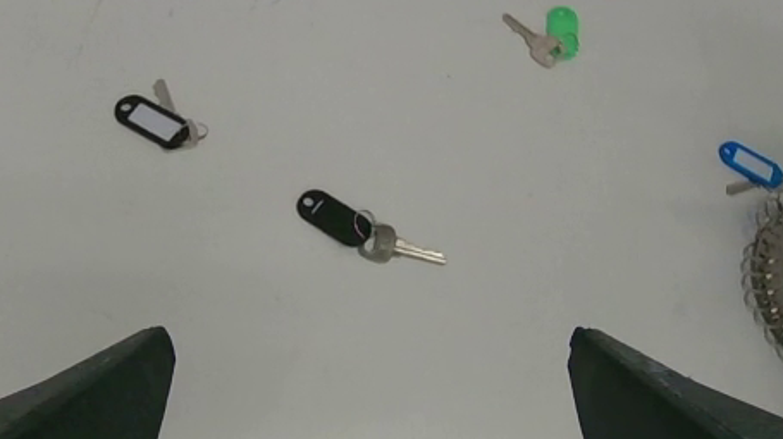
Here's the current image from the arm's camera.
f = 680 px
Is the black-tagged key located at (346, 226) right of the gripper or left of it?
left
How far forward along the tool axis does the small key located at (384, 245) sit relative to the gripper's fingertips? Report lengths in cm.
18.2 centimeters
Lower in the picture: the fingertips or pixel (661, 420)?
pixel (661, 420)
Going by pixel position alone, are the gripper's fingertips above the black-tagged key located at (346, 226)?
no
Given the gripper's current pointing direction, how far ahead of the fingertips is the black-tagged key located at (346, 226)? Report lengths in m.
0.188 meters
